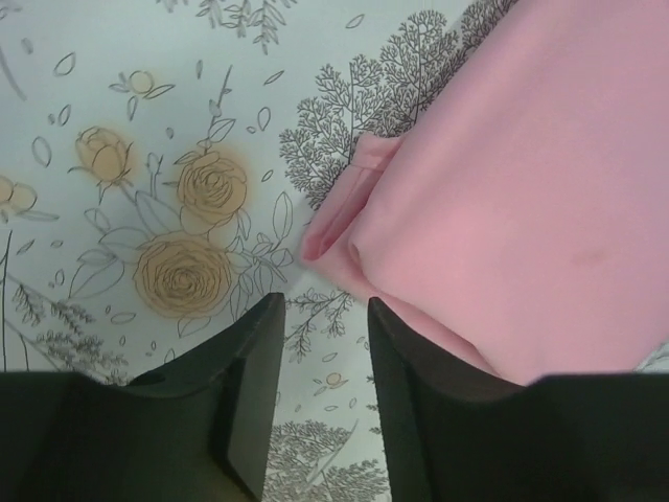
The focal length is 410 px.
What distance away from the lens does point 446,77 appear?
169 mm

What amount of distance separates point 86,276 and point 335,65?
0.420 feet

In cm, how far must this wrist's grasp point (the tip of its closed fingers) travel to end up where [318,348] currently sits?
6.1

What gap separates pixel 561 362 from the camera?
20.3 centimetres

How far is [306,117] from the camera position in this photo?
6.32 inches

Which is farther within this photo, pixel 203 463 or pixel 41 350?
pixel 41 350

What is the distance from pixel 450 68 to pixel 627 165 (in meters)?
0.09

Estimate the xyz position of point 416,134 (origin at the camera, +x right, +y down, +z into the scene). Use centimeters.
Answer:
(3.3, -4.3, 14.7)

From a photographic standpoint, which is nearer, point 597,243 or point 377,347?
point 377,347

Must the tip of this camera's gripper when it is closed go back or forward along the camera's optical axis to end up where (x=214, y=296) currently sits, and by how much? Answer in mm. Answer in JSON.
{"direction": "forward", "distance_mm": 29}

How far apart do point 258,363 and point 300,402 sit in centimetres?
12.3

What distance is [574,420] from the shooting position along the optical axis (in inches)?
1.25

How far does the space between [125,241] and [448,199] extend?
12.8 centimetres

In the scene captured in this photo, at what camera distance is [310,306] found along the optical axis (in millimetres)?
193

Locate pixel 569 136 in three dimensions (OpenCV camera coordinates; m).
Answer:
(0.098, -0.048, 0.164)

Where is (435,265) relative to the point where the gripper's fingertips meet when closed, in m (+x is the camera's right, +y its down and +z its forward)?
(0.046, -0.014, 0.019)

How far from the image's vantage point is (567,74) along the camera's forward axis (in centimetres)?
15.5

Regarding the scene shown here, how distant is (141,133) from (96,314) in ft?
0.25

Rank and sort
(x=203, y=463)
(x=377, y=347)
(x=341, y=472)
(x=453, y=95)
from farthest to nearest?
(x=341, y=472)
(x=453, y=95)
(x=377, y=347)
(x=203, y=463)

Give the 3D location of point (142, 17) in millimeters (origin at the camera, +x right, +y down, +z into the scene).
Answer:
(-61, -79, 135)

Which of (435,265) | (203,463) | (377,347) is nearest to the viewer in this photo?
(203,463)

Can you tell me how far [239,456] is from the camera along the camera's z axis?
0.266 feet

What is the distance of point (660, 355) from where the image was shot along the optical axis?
0.913ft

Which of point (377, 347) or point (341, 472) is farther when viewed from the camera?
point (341, 472)

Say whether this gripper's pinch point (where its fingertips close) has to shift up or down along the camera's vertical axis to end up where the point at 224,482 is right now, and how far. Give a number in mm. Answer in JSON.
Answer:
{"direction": "down", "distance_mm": 23}

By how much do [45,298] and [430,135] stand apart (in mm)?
161

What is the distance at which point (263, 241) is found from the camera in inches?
6.89
